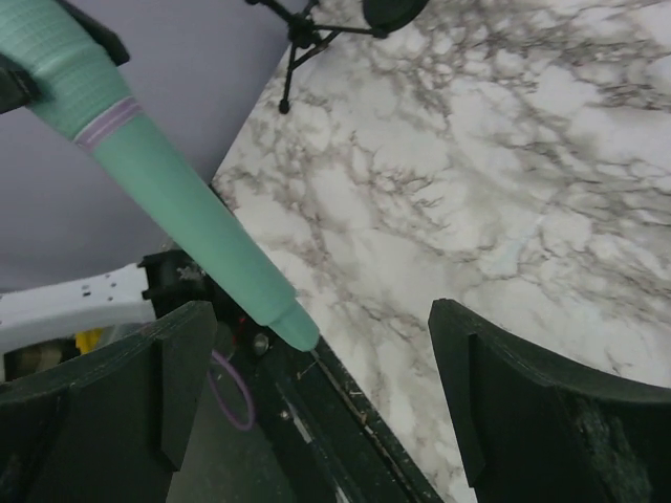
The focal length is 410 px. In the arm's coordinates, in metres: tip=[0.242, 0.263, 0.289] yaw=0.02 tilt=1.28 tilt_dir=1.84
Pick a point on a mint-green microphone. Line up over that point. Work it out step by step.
Mint-green microphone: at (87, 104)
Going straight down, the gripper lands at: (533, 351)
Offset right in the image ≈ -0.086 m
Offset up in the image ≈ 0.094 m
Image right, in the arm's axes = (cos(yaw), sin(yaw)) = (cos(0.02), sin(0.02)) = (1.000, 0.020)
Image up, in the arm's axes = (-sin(yaw), cos(yaw)) = (-0.020, 1.000)
Move = offset right × image right + offset up × image up = -0.086 × (1.000, 0.020) + 0.094 × (-0.020, 1.000) = (-0.088, 0.092) m
Target = tip + move = (0.242, 0.263) + (-0.088, 0.092) = (0.154, 0.355) m
Distance to move = √((-0.088)² + 0.092²) = 0.127 m
Lined up already (within 0.02 m)? 0.127 ≥ 0.02, so no
